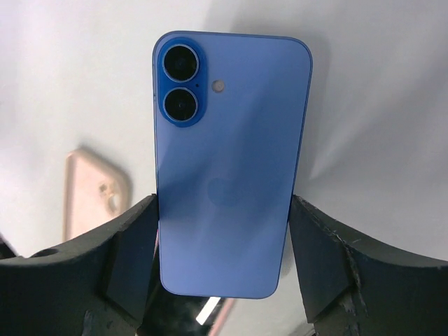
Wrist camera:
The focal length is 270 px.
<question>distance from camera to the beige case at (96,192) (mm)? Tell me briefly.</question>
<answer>The beige case at (96,192) sits about 249 mm away.</answer>
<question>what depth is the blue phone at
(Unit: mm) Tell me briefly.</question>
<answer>Approximately 124 mm.</answer>
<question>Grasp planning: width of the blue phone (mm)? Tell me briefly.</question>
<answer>roughly 70 mm</answer>
